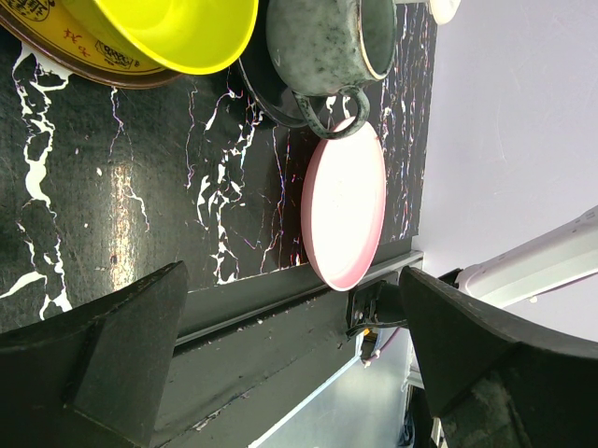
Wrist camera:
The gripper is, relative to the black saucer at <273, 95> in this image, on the right.
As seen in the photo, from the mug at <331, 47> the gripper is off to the left.
